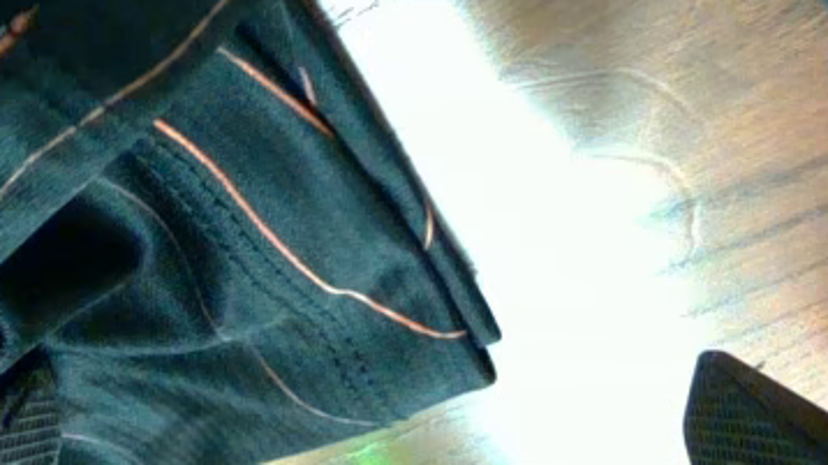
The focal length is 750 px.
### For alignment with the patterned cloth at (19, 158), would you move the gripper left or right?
Left.

